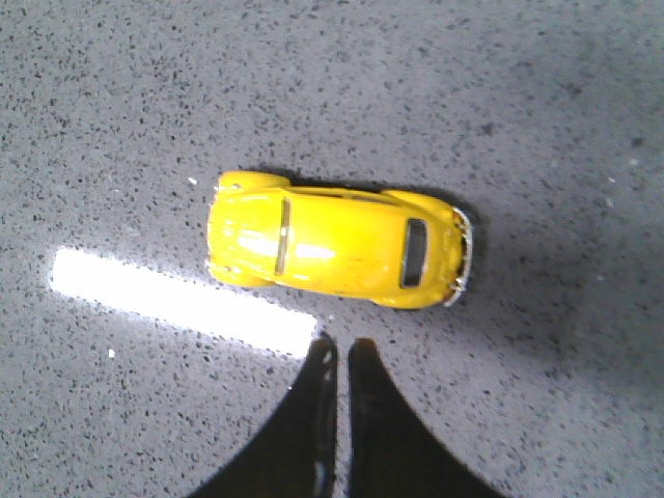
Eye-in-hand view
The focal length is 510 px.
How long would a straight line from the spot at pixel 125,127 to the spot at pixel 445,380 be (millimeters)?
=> about 183 millimetres
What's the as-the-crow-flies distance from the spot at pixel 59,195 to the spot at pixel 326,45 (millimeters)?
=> about 140 millimetres
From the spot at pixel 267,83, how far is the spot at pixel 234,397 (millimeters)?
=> about 142 millimetres
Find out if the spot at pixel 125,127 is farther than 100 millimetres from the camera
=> yep
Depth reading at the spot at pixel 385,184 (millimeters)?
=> about 223 millimetres
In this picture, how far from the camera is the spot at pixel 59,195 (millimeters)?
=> about 237 millimetres
